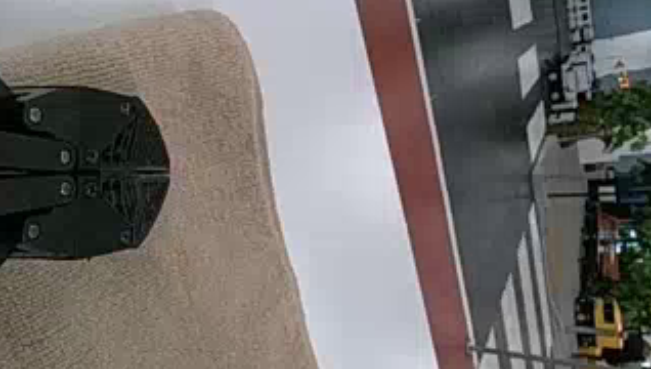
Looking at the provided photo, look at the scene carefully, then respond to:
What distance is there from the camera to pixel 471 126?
3830 mm

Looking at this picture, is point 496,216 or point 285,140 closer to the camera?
point 285,140

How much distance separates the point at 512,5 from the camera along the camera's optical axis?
5945mm

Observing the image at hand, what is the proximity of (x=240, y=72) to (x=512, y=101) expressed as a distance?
5.858m

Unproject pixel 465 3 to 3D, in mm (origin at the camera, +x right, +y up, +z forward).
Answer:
(1269, 1645, 3982)

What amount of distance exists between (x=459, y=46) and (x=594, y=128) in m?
5.315

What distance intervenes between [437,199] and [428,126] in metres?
0.492

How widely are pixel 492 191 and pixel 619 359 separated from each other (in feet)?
22.897

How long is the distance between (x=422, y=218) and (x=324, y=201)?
2434 millimetres

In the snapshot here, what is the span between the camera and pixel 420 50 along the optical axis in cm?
290.6

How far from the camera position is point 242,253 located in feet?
0.949

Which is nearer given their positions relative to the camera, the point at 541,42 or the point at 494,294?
the point at 494,294

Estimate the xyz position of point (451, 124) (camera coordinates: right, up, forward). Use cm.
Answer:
(94.5, 45.7, 334.3)

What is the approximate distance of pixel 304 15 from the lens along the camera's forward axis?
1.183 ft

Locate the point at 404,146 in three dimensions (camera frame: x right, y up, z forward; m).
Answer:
(0.451, 0.219, 2.554)

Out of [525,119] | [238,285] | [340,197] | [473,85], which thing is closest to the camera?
[238,285]

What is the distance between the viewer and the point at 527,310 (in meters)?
5.314

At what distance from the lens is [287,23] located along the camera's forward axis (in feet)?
1.122

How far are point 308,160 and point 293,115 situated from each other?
38 mm

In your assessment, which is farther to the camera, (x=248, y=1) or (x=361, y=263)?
(x=361, y=263)

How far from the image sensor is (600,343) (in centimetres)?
783.5

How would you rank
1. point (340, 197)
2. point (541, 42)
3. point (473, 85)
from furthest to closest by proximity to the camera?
point (541, 42) → point (473, 85) → point (340, 197)

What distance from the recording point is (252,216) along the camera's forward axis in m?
0.294
